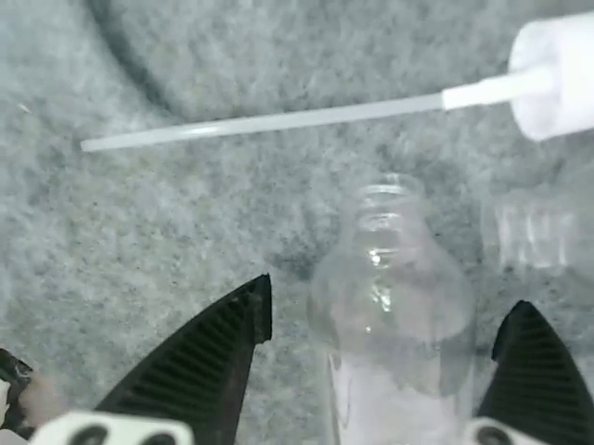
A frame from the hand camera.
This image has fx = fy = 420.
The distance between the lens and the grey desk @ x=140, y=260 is 12.6 cm.
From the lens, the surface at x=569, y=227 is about 11.4 cm away.
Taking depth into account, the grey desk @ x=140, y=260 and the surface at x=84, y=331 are 3.7 cm apart.
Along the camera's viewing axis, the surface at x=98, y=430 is 7.1 cm out.
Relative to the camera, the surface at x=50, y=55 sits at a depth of 10.2 cm.
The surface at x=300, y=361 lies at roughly 13.9 cm from the camera.
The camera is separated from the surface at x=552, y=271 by 12.0 cm.
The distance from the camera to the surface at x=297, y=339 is 13.5 cm.
